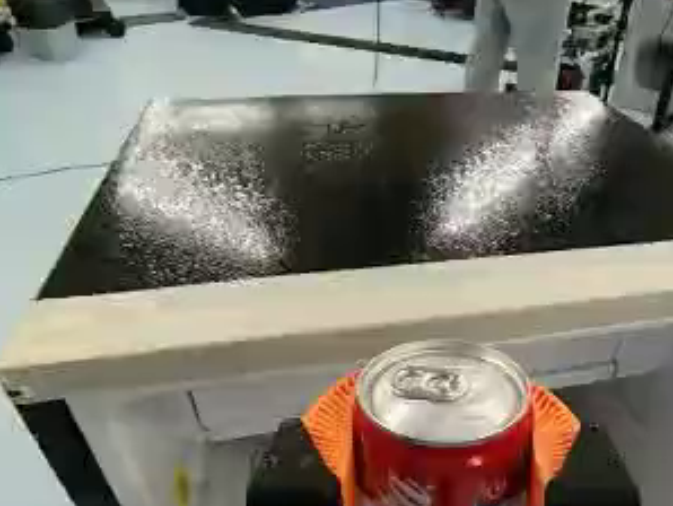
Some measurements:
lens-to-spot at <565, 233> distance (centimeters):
32.9
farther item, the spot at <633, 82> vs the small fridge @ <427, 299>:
spot at <633, 82>
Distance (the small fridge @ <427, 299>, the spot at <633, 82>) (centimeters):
344.3
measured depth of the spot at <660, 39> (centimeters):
287.4
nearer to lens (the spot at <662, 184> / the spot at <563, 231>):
spot at <563, 231>
